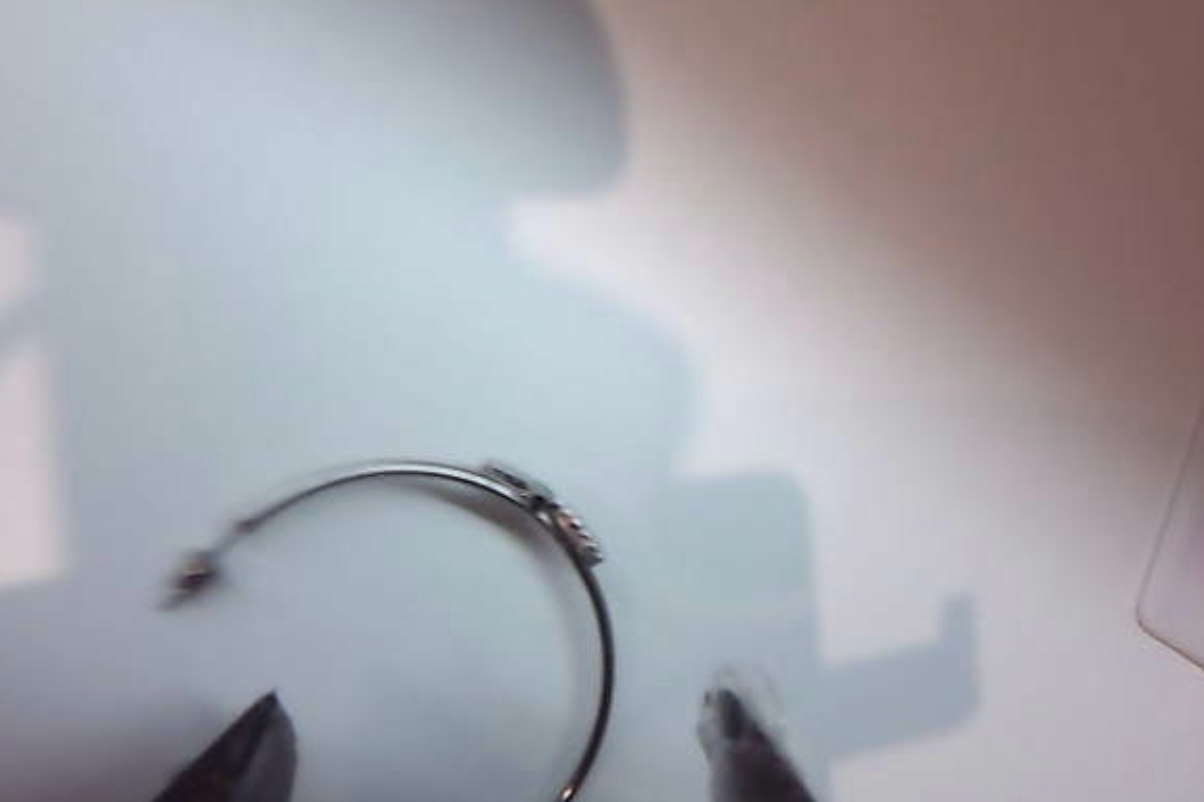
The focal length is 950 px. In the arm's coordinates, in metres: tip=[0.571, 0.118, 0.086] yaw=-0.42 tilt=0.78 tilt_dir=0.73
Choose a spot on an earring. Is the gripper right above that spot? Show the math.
Earring: at (571, 532)
Going straight down, the gripper lands at: (444, 650)
Error right in the image ≈ 0.016 m
Error up in the image ≈ 0.015 m
Image right, in the arm's axes = (cos(yaw), sin(yaw)) = (cos(-0.42), sin(-0.42)) = (0.913, -0.408)
Image up, in the arm's axes = (-sin(yaw), cos(yaw)) = (0.408, 0.913)
Move = error right × image right + error up × image up = 0.016 × (0.913, -0.408) + 0.015 × (0.408, 0.913) = (0.021, 0.007) m
Target = tip + move = (0.571, 0.118) + (0.021, 0.007) = (0.592, 0.125) m
Length of the move = √(0.021² + 0.007²) = 0.022 m
Lined up (within 0.02 m)? 0.022 ≥ 0.02, so no
